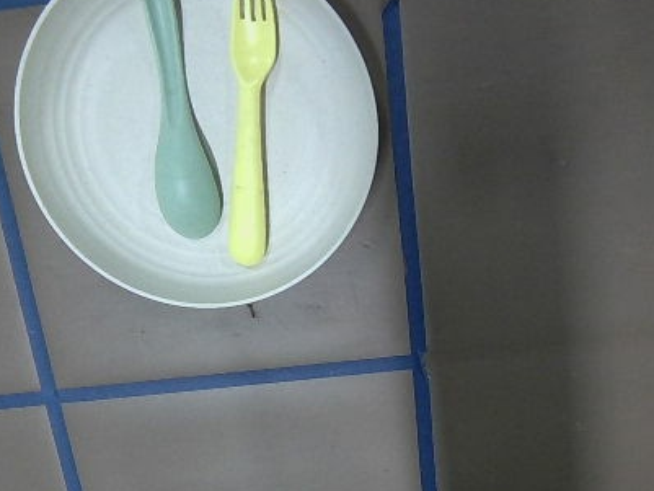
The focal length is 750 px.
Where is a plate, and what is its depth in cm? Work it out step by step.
Position in the image: (93, 106)
Edges: (15, 122), (377, 122)
Span in pixels = 377 - 15 = 362 px
Real span ~ 20.1 cm
Depth = focal length * real span / span in pixels = 750 * 20.1 / 362 = 41.6 cm
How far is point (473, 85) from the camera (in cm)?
43.2
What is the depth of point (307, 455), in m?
0.498
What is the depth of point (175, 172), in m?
0.438
